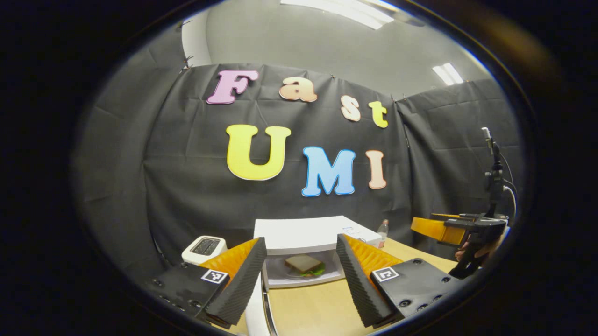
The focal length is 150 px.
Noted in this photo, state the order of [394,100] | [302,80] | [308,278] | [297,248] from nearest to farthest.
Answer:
[297,248], [308,278], [302,80], [394,100]

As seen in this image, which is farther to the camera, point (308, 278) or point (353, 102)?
point (353, 102)

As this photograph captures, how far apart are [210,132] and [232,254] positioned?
769mm

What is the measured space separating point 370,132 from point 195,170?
1.157 meters

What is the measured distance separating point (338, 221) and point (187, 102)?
1.110 meters

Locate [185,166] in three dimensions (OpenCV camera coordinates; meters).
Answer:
(-0.581, -0.027, 0.606)

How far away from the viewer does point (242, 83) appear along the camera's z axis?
745 millimetres

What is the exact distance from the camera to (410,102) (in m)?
0.988

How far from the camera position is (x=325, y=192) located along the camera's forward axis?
85.3 centimetres

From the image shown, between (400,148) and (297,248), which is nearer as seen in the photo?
(297,248)

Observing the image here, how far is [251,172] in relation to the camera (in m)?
0.719

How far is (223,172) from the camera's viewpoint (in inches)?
26.48

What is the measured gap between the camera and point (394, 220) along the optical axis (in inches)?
36.99

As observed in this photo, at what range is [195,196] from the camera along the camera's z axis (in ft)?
2.026

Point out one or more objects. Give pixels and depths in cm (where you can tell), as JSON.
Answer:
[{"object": "wooden table", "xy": [303, 308]}, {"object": "sandwich", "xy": [304, 265], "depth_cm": 50.2}, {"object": "white microwave", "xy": [308, 231], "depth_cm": 50.2}, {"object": "white toaster", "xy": [204, 246], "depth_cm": 41.9}]

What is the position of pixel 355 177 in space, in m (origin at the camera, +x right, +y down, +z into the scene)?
(0.367, 0.045, 0.917)

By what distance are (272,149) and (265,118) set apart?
21.4 centimetres

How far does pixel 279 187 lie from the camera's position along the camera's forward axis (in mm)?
770
